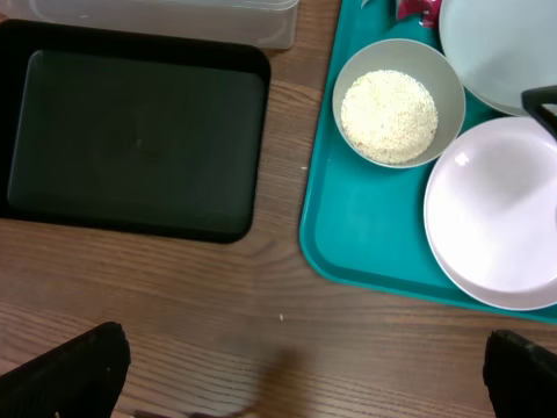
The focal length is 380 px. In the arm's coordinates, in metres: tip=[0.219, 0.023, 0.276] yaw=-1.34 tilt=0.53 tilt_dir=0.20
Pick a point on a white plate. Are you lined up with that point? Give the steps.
White plate: pixel (511, 257)
Going straight down, the gripper lands at: (300, 263)
Gap right in the picture ≈ 0.211 m
Gap up in the picture ≈ 0.009 m
Picture right, in the arm's axes = (cos(yaw), sin(yaw)) = (cos(-1.34), sin(-1.34)) = (0.229, -0.973)
Picture up, in the arm's axes = (-sin(yaw), cos(yaw)) = (0.973, 0.229)
Move = gap right × picture right + gap up × picture up = 0.211 × (0.229, -0.973) + 0.009 × (0.973, 0.229) = (0.057, -0.203) m
New position = tip + move = (0.219, 0.023) + (0.057, -0.203) = (0.276, -0.180) m
Length of the move = √(0.057² + (-0.203)²) = 0.211 m
Lined up (within 0.02 m)? 0.211 ≥ 0.02, so no
